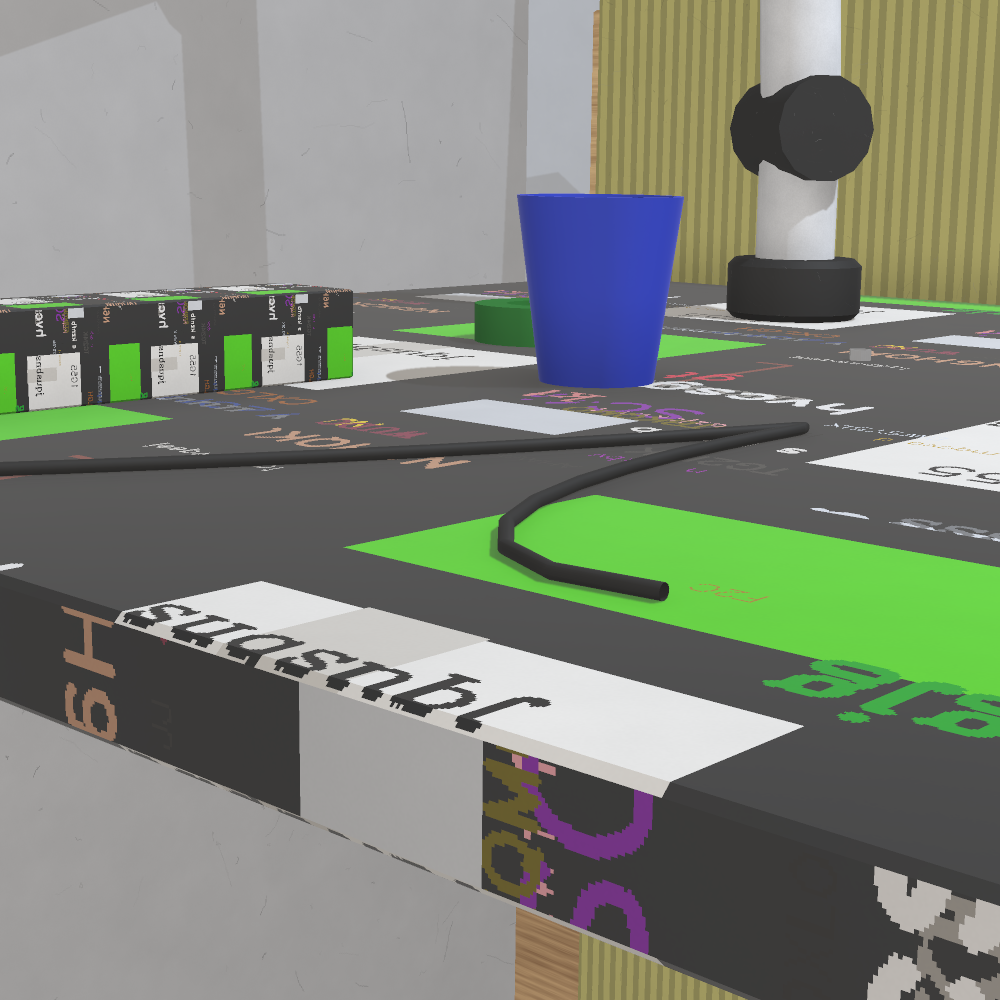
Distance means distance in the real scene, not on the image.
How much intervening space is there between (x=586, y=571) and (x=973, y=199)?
847mm

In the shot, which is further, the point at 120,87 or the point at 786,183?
the point at 120,87

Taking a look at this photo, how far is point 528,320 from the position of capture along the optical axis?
851 millimetres

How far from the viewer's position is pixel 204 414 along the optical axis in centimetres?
62.3

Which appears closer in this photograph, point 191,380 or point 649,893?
point 649,893

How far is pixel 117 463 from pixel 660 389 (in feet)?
0.876

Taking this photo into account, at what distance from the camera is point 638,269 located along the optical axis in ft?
2.276

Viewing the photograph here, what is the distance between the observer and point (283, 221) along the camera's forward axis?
1.235 metres

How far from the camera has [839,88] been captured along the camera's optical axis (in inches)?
38.48

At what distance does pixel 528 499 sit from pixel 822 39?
0.610 metres

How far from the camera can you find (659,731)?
28.5 cm

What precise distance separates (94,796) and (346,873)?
26.3 cm

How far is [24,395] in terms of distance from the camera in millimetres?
622

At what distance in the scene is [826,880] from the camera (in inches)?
9.56

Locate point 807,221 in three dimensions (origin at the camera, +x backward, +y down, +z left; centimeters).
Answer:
(-99.8, -16.0, -17.7)

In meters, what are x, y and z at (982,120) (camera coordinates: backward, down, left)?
(-1.133, -0.248, -0.315)

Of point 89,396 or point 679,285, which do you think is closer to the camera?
point 89,396
